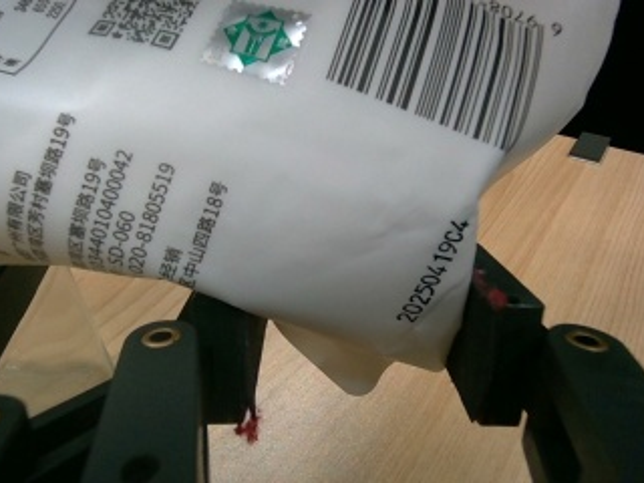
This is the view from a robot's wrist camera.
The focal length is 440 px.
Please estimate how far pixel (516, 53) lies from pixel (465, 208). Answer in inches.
About 0.9 in.

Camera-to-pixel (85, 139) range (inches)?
About 2.1 in.

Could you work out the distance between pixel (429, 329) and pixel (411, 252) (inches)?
About 0.6 in.

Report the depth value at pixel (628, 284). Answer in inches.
About 8.6 in.

